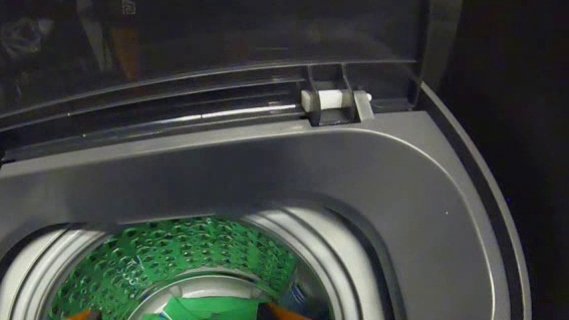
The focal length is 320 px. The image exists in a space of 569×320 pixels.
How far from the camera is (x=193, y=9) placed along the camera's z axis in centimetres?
15.0

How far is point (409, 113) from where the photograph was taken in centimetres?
19.4

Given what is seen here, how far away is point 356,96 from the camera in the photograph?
17.9 cm

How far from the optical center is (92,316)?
0.112 metres

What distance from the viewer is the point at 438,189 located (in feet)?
0.530

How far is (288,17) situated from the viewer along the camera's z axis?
0.542 feet

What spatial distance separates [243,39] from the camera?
16.8 cm

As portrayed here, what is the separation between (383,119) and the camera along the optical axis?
0.187 metres

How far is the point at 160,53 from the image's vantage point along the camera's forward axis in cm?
16.0
